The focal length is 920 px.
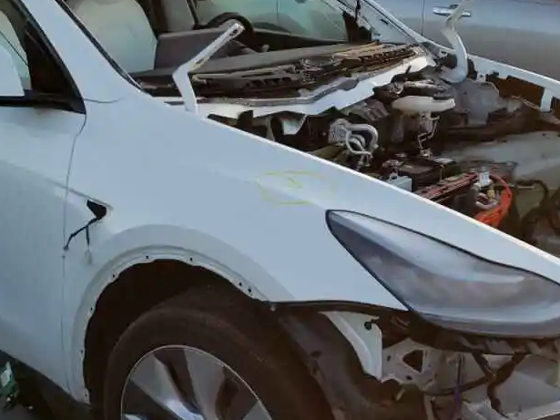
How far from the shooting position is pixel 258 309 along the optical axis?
2136mm

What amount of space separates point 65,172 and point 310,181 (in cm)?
74

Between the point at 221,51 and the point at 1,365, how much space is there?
4.49 ft

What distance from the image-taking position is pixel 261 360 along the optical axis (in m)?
2.10

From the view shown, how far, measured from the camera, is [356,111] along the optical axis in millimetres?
2933

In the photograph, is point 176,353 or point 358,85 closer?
point 176,353

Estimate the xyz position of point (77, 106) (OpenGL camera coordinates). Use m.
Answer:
(-0.56, 0.29, -2.53)

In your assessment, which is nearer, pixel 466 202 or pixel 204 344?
pixel 204 344

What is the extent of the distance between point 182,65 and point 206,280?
2.46ft

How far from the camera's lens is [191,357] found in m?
2.25

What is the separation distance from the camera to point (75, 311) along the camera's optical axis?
2518mm

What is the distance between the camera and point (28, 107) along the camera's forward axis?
8.41 ft

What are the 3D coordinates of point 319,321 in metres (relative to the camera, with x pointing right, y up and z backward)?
(0.09, -0.25, -2.07)

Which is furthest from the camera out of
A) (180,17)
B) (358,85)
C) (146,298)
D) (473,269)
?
(180,17)

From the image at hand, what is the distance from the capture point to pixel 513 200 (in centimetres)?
313

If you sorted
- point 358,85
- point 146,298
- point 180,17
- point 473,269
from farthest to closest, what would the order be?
point 180,17
point 358,85
point 146,298
point 473,269

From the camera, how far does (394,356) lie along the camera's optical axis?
206 cm

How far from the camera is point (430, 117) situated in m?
3.15

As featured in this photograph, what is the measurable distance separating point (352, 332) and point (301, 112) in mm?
928

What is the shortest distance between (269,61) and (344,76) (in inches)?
10.5

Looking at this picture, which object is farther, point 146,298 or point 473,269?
point 146,298

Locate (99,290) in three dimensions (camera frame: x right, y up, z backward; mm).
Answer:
(-484, -215, -2435)

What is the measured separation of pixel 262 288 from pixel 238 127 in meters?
0.71
